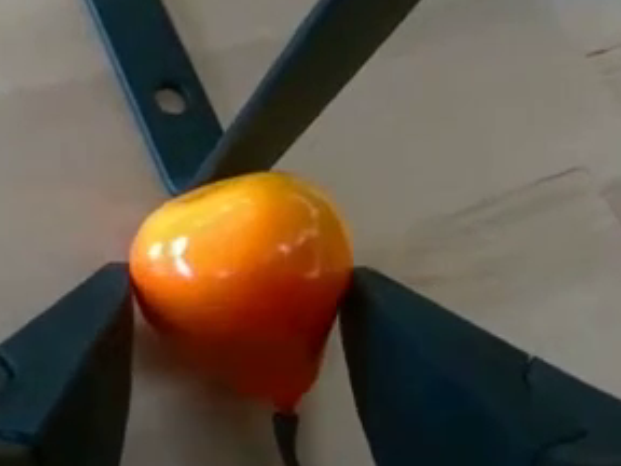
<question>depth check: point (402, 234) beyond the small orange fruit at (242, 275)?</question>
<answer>Yes</answer>
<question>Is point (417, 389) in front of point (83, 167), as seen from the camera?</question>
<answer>Yes</answer>
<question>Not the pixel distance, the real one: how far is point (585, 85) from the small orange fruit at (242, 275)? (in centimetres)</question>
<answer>11.6</answer>
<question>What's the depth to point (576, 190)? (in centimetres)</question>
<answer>16.0</answer>
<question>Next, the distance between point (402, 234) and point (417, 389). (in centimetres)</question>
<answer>5.9</answer>
